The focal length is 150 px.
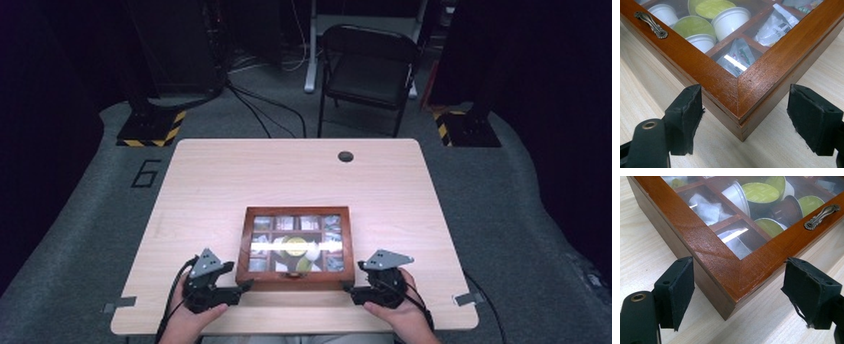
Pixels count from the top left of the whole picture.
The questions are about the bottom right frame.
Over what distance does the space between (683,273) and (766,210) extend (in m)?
0.125

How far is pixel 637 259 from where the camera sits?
0.163m

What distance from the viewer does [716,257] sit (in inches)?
4.26

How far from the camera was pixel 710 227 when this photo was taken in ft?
0.443

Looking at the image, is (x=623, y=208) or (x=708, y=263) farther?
(x=623, y=208)

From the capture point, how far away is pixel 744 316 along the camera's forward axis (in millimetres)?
148

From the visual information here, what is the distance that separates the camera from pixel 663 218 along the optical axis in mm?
133

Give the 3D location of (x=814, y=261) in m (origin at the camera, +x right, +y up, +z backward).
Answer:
(0.107, -0.002, -0.201)

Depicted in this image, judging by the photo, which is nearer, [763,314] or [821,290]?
[821,290]

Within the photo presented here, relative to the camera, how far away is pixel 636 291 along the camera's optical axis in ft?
0.474

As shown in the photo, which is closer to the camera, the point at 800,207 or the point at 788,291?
the point at 788,291

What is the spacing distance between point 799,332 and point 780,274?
62 mm

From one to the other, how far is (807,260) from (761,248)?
11.2cm

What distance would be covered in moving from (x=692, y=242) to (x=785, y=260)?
7.0 cm

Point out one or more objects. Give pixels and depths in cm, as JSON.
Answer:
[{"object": "small brass handle", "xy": [822, 216], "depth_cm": 14.7}]

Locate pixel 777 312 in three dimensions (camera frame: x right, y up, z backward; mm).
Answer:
(46, -54, -156)

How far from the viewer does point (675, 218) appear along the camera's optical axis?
4.82 inches

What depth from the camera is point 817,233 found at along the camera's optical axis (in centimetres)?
13.8
